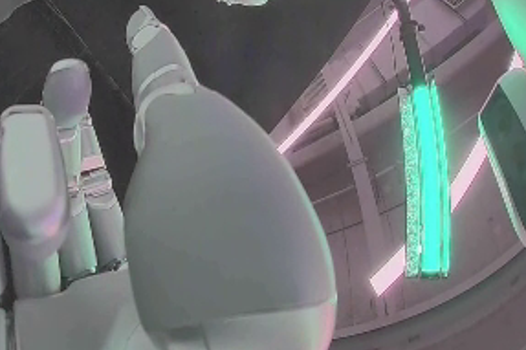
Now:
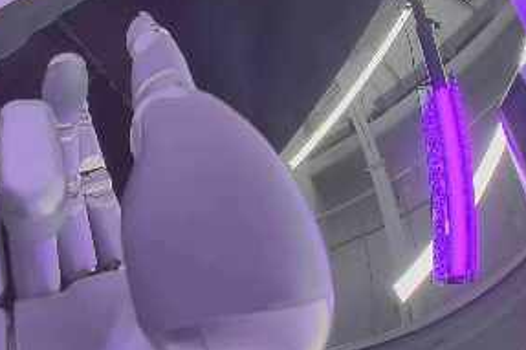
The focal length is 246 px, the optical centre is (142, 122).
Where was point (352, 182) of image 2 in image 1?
[333, 176]
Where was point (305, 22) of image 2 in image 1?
[290, 16]
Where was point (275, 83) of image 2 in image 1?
[259, 73]
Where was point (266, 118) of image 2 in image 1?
[248, 106]
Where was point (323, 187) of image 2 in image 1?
[304, 180]
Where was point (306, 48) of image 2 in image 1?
[291, 41]
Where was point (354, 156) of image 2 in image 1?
[336, 151]
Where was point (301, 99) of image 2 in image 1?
[284, 91]
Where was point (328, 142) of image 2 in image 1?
[311, 136]
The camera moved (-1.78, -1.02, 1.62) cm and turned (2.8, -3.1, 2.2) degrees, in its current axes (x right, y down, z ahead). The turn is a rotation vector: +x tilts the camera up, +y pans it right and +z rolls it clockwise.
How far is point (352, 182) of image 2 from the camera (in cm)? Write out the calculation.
Same point in image 1: (333, 176)
Lens distortion: too large to triangulate
Depth ≈ 196.3 cm
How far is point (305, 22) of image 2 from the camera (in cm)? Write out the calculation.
Same point in image 1: (290, 16)
Lens distortion: too large to triangulate
Depth ≈ 97.1 cm
